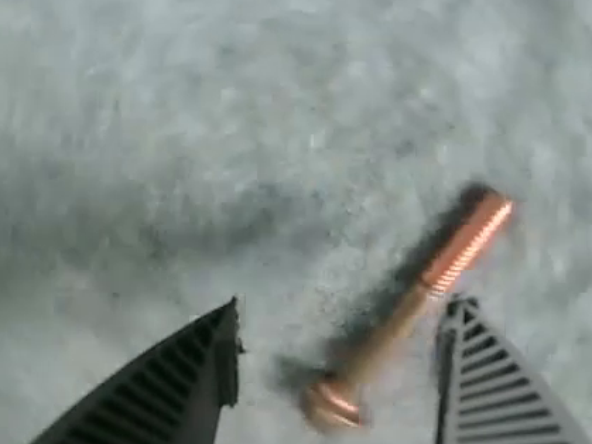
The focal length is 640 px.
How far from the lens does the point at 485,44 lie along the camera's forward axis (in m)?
0.15

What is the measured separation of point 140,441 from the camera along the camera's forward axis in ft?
0.31

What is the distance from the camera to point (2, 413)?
19.1cm

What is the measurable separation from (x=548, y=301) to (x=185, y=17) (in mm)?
113

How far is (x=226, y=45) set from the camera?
0.15 metres

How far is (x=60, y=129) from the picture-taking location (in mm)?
163

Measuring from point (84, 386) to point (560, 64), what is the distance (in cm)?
15.2

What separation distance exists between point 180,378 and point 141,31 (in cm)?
8.8

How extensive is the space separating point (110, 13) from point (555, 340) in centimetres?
13.7

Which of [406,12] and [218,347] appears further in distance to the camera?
[406,12]

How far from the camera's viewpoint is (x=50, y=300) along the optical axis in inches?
7.00

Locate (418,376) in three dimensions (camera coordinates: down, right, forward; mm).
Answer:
(41, 33, 172)

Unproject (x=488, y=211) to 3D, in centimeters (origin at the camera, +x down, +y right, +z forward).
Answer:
(-0.3, 4.6, 15.6)

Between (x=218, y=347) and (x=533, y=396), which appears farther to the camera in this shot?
(x=218, y=347)

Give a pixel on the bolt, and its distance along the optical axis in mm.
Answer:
(406, 311), 166 mm

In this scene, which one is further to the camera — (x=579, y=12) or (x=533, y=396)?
(x=579, y=12)

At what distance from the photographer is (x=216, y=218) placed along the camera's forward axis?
16.5 centimetres

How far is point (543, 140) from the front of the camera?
152 millimetres
